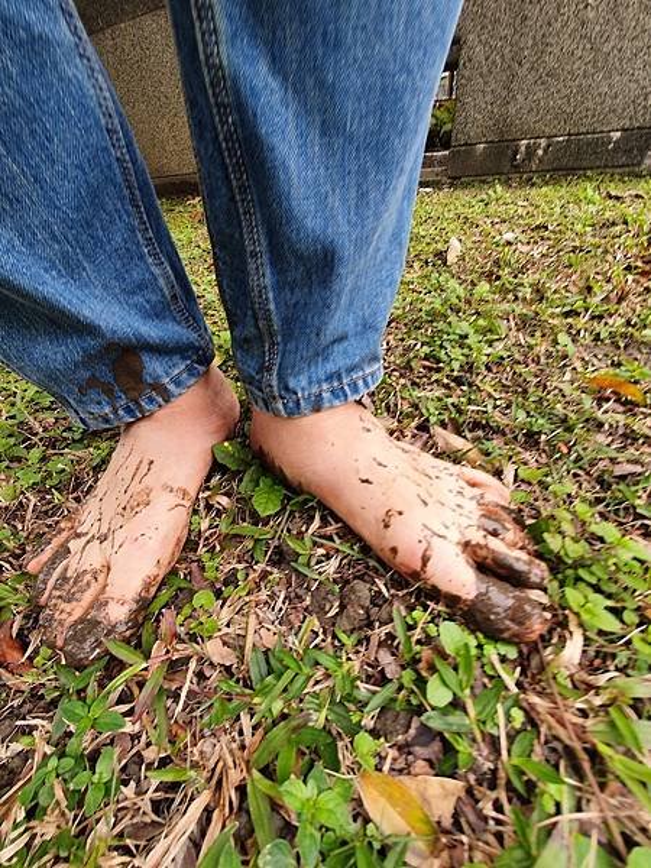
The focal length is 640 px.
Could you tell me the width of the fallen leaf seen at x=410, y=809?
Options: 41 mm | 84 mm | 173 mm
41 mm
